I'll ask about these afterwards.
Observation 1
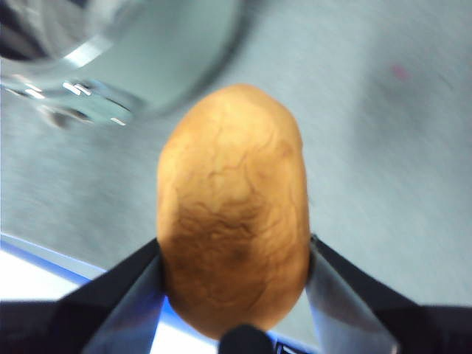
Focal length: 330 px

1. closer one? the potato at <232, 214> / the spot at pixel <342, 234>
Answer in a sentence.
I'd say the potato at <232, 214>.
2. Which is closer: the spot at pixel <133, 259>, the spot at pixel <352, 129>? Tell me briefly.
Looks like the spot at pixel <133, 259>.
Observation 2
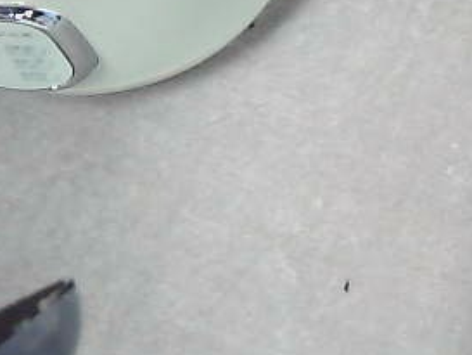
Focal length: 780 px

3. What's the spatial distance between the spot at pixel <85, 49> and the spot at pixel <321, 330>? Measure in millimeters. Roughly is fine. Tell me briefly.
Somewhere around 184 millimeters.
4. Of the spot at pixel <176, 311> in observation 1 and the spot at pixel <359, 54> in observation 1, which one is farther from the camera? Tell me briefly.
Farther: the spot at pixel <359, 54> in observation 1
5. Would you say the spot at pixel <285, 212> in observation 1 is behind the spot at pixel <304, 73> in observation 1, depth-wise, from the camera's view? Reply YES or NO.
NO
